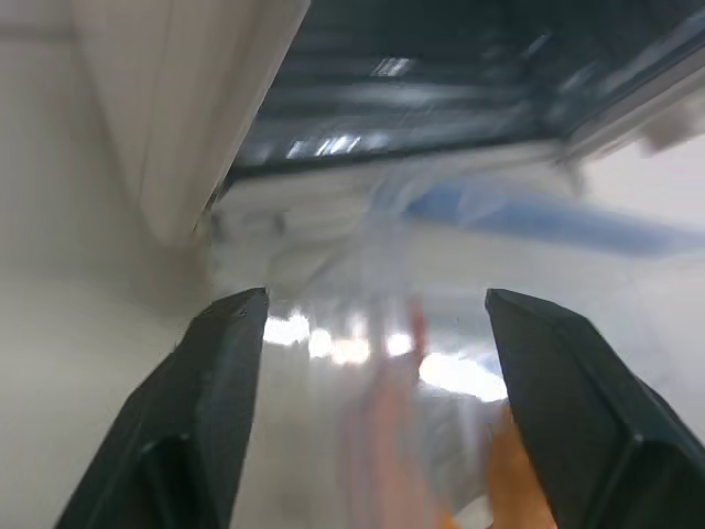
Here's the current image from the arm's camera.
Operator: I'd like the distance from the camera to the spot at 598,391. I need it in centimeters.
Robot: 6.2 centimeters
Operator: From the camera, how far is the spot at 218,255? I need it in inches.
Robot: 6.4 inches
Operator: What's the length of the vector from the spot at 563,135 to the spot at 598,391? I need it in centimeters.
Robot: 22.9 centimeters
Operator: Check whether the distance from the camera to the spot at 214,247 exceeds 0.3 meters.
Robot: Nope
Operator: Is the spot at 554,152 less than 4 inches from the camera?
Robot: Nope
